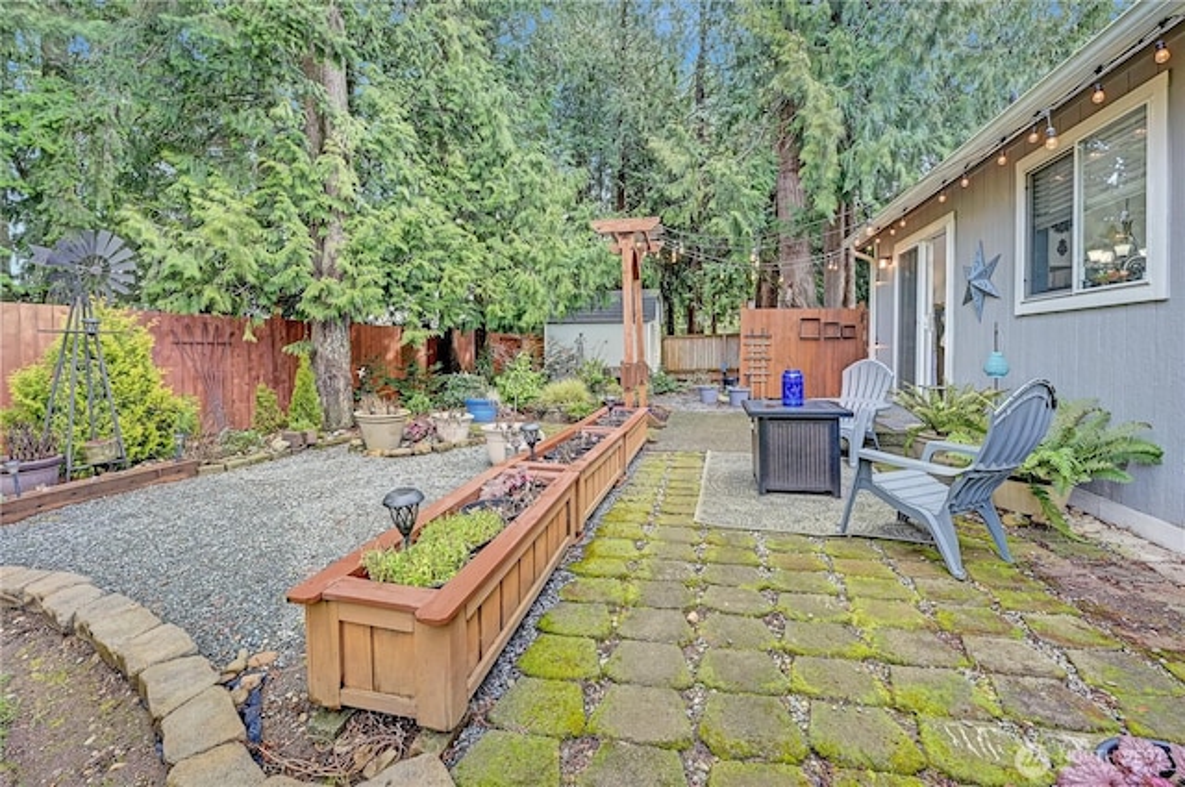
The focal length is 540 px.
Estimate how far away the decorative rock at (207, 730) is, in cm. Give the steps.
Opposite edges: (162, 748), (241, 720)
Actual span: about 23.9 cm
Span in the image = sqrt((241 - 162)^2 + (748 - 720)^2) = 84 px
Distance = focal length * actual span / span in the image = 540 * 23.9 / 84 = 153.6 cm
